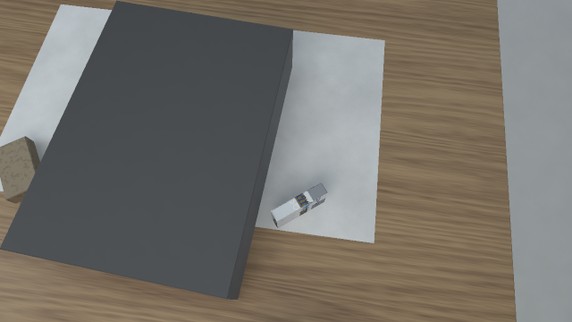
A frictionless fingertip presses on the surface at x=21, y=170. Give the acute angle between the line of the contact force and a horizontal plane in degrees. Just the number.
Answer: 90
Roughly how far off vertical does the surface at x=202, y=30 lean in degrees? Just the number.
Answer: 90
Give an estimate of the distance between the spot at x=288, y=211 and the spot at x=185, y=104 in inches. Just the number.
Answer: 5.4
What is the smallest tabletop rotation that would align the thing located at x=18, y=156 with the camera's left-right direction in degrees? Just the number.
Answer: 62
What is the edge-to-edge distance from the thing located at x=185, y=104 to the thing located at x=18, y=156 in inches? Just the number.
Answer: 1.1
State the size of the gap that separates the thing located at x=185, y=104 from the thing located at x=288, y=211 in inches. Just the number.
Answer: 0.6
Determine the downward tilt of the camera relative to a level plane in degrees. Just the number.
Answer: 69
